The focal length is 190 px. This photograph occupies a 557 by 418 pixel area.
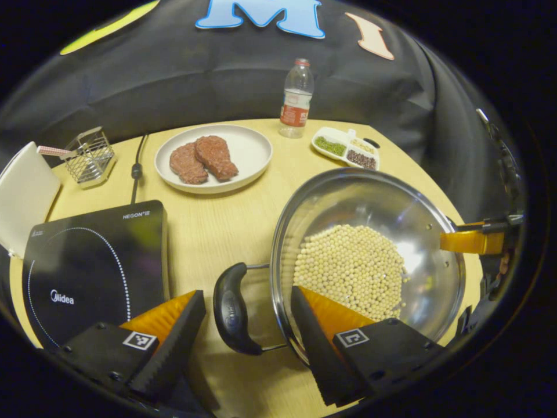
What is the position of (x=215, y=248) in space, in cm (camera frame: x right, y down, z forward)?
(-7.7, 5.6, 21.5)

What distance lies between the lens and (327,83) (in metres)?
0.42

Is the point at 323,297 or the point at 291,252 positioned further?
the point at 291,252

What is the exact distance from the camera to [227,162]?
294 mm

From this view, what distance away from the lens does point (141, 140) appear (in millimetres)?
329

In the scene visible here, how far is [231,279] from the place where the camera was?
12.7 centimetres

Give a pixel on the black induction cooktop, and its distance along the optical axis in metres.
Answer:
(93, 261), 0.111 metres

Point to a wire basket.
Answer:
(90,156)

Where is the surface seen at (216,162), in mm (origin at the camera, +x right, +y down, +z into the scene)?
(-100, -89, 286)

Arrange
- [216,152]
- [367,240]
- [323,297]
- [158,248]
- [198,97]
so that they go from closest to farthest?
[323,297], [158,248], [367,240], [216,152], [198,97]

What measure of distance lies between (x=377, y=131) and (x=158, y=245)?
795 mm

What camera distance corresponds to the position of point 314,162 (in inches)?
14.50

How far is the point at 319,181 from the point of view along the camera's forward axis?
0.20 metres

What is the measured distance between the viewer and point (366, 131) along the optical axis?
0.57m

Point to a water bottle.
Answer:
[297,98]

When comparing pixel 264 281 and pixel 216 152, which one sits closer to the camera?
pixel 264 281

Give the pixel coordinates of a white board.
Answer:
(20, 197)

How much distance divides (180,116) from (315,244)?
0.46 metres

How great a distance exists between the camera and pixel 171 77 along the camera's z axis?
0.27 meters

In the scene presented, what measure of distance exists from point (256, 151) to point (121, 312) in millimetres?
359

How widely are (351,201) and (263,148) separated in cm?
20.1

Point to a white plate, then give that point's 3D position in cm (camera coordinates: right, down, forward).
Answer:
(250, 154), at (-5.2, -12.1, 34.4)
